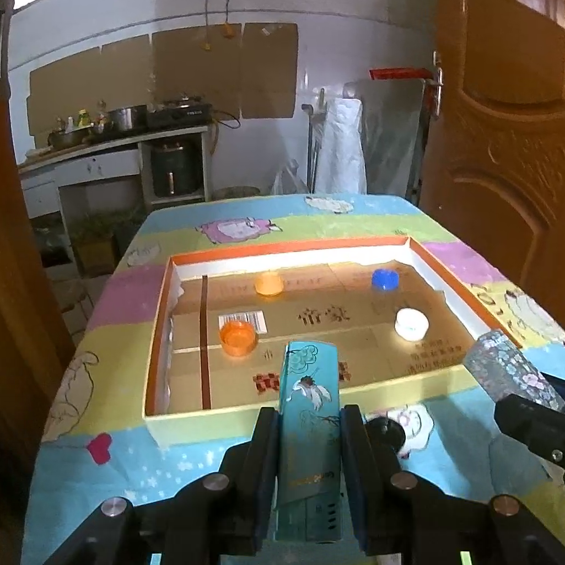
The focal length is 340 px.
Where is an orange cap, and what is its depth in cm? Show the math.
Location: (236, 335)
Edge pixels: (220, 338), (257, 338)
Apparent size = 257 - 220 = 37 px
True size: about 3.1 cm
Distance = focal length * true size / apparent size = 340 * 3.1 / 37 = 28.5 cm
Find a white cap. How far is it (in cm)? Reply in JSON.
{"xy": [411, 323], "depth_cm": 29.5}
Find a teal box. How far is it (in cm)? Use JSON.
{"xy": [310, 372], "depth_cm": 13.0}
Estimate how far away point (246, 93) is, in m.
1.647
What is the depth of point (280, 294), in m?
0.343
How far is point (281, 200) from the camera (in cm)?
62.1
